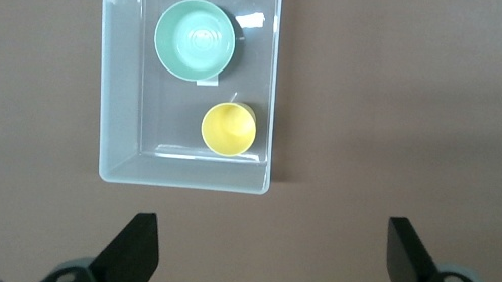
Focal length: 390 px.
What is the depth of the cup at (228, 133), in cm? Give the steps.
Real span ≈ 7.8 cm
Edge pixels: (228, 102), (228, 156)
Apparent span = 156 - 102 = 54 px
Depth = focal length · real span / apparent span = 390 · 7.8 / 54 = 56.3 cm
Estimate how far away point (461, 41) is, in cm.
61.3
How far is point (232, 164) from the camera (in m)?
0.635
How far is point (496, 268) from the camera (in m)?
0.647
